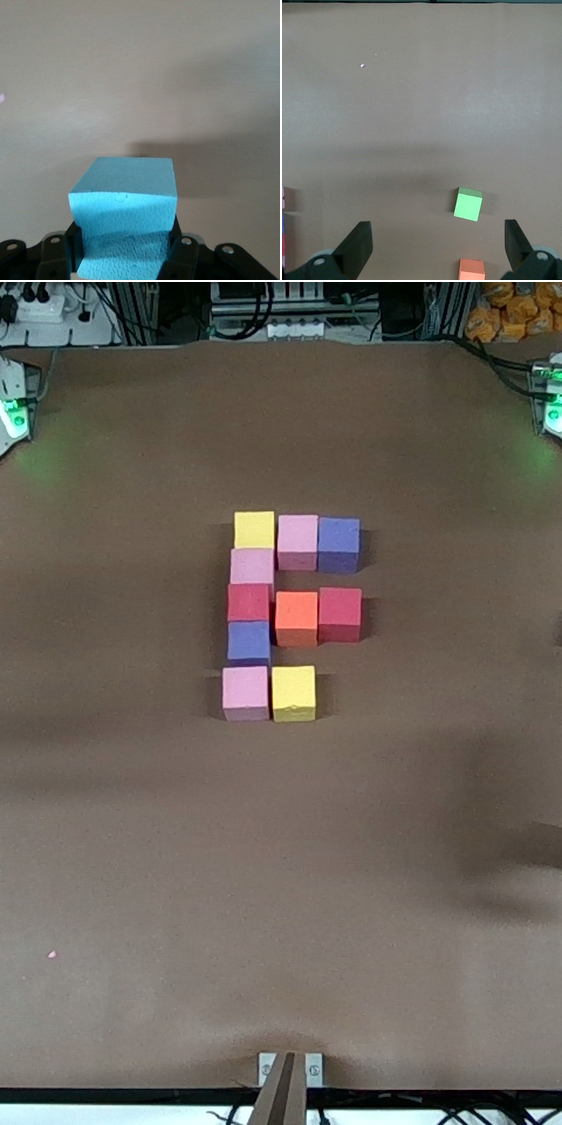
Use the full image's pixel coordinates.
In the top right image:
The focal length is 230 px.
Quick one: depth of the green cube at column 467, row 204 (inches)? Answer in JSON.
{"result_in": 21.8}
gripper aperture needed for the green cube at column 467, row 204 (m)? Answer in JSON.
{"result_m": 0.061}
